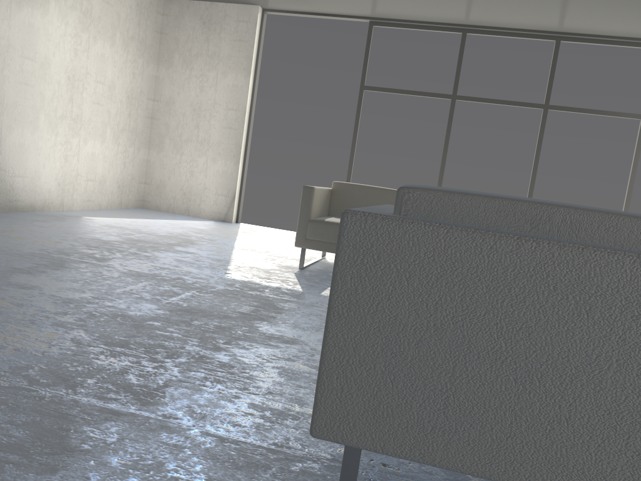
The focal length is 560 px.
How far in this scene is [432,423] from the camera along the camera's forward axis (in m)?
1.00

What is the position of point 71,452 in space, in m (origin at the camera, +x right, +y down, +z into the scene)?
(-0.52, 0.45, 1.17)

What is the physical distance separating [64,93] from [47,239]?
6.84 feet

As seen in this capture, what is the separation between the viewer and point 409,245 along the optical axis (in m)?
0.98

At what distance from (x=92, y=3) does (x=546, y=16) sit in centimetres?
437

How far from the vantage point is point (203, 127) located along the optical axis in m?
6.55

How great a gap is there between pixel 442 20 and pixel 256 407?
5.40 metres

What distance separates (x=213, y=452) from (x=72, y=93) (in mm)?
4920

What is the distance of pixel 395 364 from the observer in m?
1.00

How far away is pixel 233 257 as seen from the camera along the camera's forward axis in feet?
13.3

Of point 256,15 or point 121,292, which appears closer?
point 121,292

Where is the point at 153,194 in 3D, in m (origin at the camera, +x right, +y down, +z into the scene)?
(-2.03, -0.56, 6.75)

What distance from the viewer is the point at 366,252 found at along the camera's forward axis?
3.28ft

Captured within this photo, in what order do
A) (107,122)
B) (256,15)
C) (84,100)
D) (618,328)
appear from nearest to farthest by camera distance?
(618,328) → (84,100) → (107,122) → (256,15)

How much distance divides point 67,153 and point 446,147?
12.8 feet

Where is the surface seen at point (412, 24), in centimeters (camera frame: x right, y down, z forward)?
(101, -237, 609)

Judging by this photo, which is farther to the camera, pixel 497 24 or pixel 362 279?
pixel 497 24

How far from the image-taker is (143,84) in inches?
253

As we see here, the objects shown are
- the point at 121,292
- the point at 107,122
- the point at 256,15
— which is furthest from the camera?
the point at 256,15

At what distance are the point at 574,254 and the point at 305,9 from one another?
5.90 meters

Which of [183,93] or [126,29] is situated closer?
[126,29]

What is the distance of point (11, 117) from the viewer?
15.1 feet

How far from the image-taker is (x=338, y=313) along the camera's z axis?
1.02 meters
